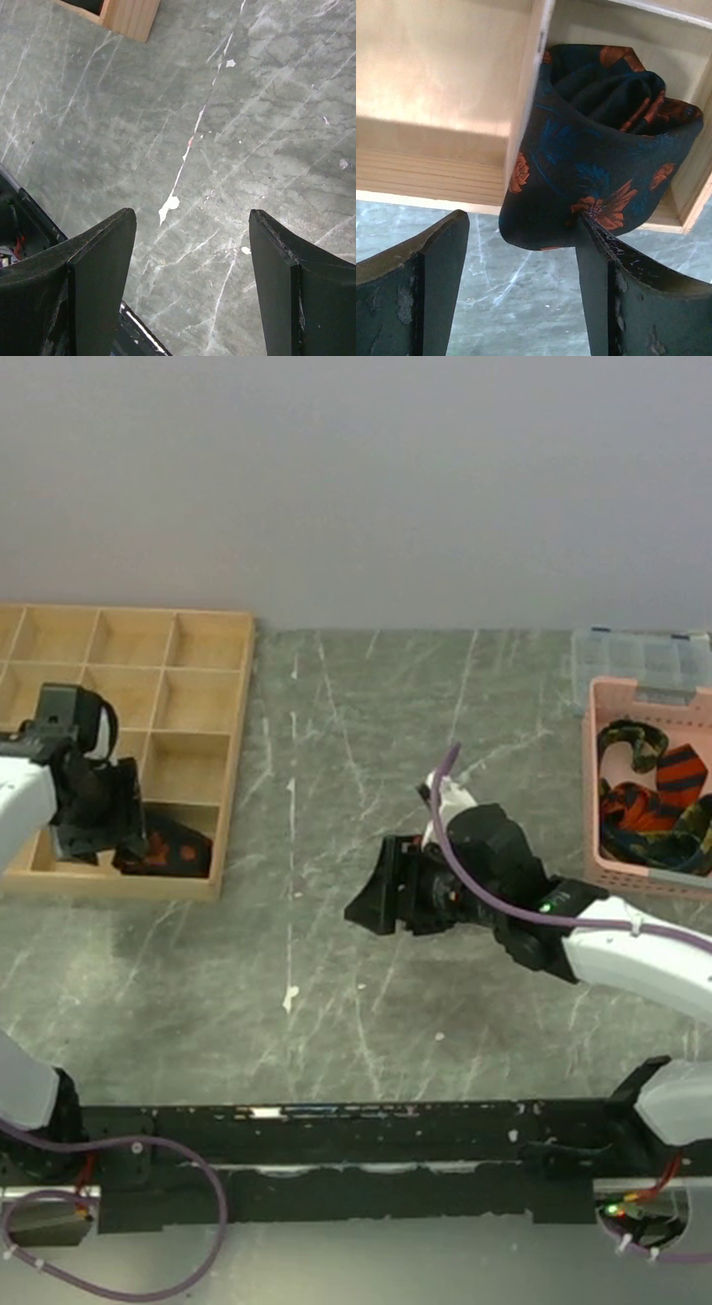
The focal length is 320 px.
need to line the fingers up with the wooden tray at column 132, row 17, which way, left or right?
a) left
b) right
a)

